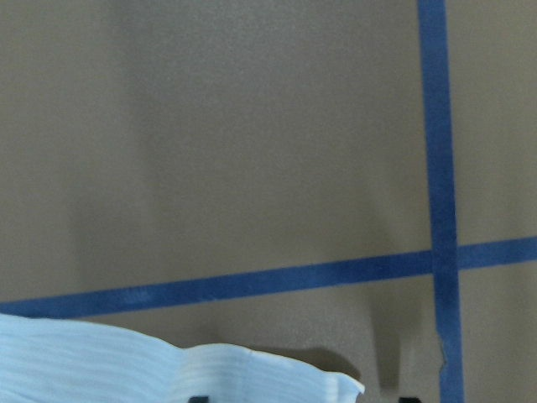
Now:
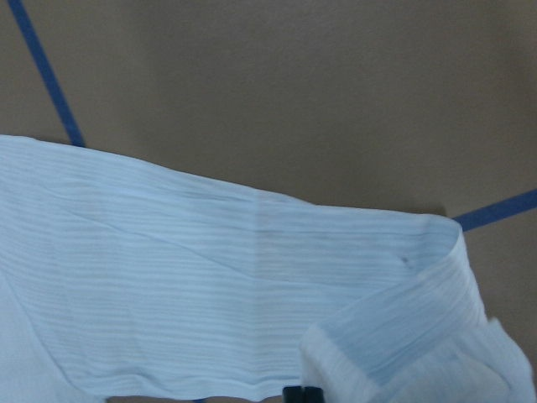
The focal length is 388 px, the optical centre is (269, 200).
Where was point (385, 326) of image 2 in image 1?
out of view
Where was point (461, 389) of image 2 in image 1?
out of view
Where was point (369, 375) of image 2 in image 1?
out of view
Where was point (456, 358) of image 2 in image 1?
out of view
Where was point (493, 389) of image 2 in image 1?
out of view
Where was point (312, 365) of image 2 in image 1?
out of view
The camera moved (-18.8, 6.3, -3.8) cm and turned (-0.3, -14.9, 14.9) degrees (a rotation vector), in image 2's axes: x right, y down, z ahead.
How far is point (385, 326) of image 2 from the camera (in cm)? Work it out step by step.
Match in image 1: out of view, so can't triangulate
Estimated depth ~ 21.2 cm
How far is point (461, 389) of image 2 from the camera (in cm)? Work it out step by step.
Match in image 1: out of view, so can't triangulate
Estimated depth ~ 19.3 cm
